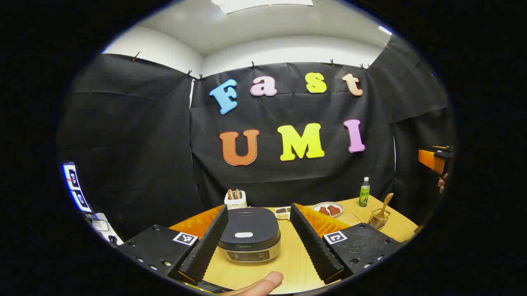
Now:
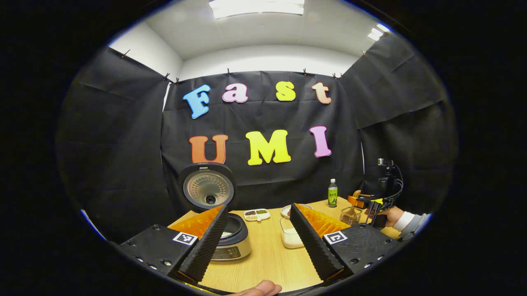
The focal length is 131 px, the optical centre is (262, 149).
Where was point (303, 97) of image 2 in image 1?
[334, 88]
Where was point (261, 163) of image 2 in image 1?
[294, 158]
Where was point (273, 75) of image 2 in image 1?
[301, 66]
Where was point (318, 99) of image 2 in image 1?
[349, 90]
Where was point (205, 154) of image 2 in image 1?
[236, 150]
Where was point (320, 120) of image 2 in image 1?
[353, 113]
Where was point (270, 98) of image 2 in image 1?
[300, 90]
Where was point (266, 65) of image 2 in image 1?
[292, 56]
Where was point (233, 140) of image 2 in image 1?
[265, 135]
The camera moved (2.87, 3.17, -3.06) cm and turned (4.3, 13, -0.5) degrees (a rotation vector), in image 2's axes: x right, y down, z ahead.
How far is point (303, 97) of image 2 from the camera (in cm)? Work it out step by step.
Same point in image 1: (334, 88)
Lens distortion: too large to triangulate
Depth by eye: about 110.6 cm
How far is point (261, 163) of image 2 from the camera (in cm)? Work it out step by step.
Same point in image 1: (294, 158)
Lens distortion: small
Without the rotation = (294, 158) rotated by (-4.3, -13, 0.5) degrees = (264, 168)
Shift in y = 168 - 163 = 5 px, too small to triangulate
Depth by eye: about 102.5 cm
